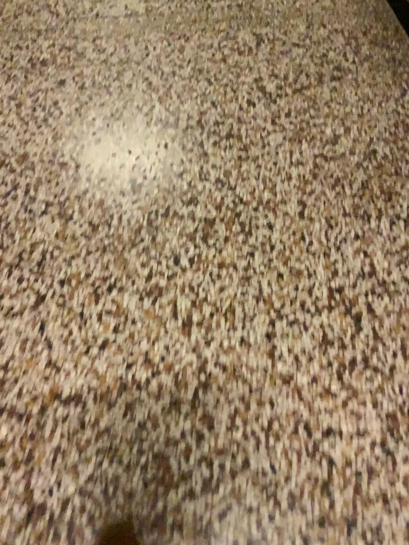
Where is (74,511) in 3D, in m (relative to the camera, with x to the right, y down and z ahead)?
(-0.27, 0.52, 0.96)

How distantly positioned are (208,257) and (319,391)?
468 mm

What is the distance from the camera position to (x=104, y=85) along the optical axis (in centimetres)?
166

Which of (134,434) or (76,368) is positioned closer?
(134,434)

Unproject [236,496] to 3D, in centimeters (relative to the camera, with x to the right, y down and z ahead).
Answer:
(7, 50, 99)

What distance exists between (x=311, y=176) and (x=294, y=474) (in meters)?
0.90

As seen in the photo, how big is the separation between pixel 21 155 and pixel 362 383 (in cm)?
123

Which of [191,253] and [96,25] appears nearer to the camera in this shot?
[191,253]

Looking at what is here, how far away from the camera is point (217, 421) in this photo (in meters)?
1.07

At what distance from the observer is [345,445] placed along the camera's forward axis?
1055 mm

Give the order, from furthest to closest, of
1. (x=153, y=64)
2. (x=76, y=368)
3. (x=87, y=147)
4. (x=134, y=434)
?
(x=153, y=64), (x=87, y=147), (x=76, y=368), (x=134, y=434)

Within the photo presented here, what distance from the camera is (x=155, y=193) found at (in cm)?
141

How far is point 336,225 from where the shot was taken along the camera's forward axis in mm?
1373

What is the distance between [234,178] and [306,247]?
0.33m

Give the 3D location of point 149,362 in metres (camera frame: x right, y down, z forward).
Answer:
(-0.14, 0.24, 1.14)

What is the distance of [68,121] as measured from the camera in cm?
155

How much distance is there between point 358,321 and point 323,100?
888 mm

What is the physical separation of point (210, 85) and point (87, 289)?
36.7 inches

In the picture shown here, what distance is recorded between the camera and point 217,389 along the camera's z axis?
1.11 metres

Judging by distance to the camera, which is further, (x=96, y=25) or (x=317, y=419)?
(x=96, y=25)

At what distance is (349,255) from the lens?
1322 mm

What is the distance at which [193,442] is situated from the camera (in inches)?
41.1

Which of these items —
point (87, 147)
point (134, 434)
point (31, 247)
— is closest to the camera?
point (134, 434)
